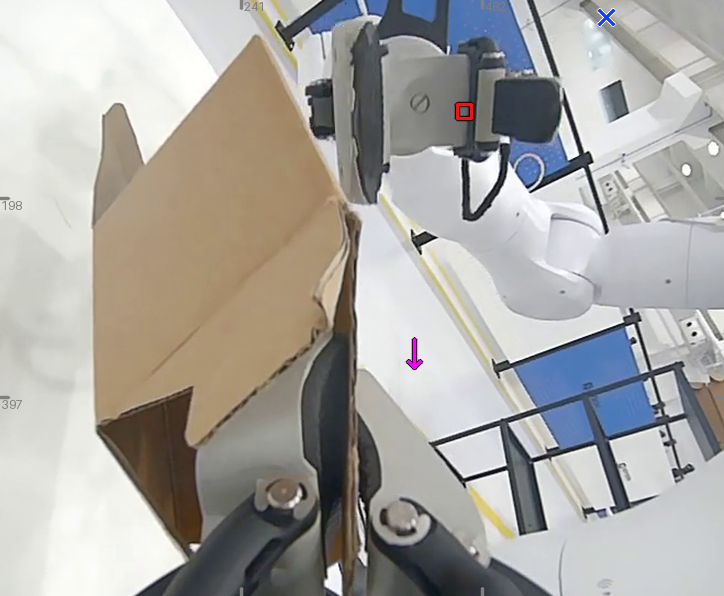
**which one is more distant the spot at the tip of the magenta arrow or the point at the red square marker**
spot at the tip of the magenta arrow

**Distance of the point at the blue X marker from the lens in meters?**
5.82

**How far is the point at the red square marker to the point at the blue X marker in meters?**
6.72

